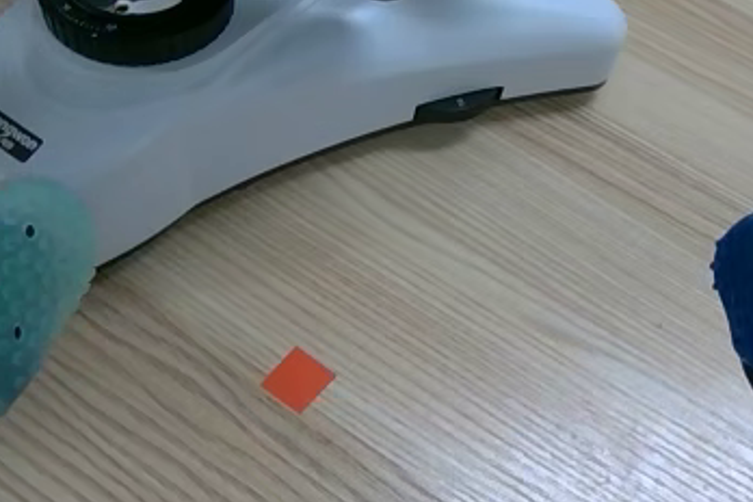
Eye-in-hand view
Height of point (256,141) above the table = 38mm
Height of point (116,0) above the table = 88mm
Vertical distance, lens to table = 294mm
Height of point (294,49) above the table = 65mm
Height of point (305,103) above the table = 47mm
